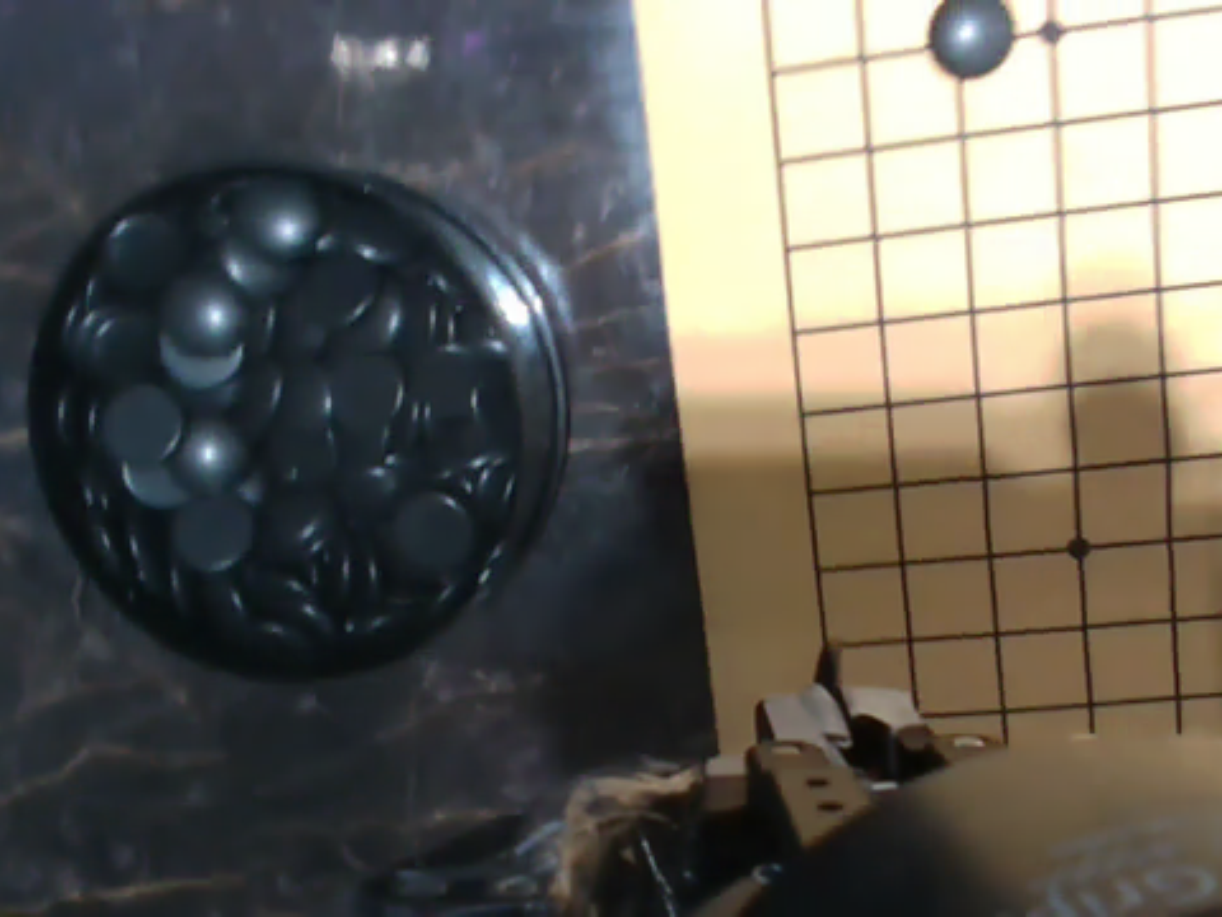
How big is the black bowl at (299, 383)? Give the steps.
Actual size ≈ 13.5 cm
Edge pixels: (29, 424), (566, 424)
Size in pixels = 566 - 29 = 537 px
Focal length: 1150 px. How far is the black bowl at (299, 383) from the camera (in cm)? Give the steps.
Depth = focal length * actual size / size in pixels = 1150 * 13.5 / 537 = 28.9 cm
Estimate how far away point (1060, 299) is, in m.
0.307
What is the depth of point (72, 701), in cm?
36.3
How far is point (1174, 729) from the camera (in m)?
0.325
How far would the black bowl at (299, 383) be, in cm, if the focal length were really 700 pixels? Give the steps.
Depth = focal length * actual size / size in pixels = 700 * 13.5 / 537 = 17.6 cm
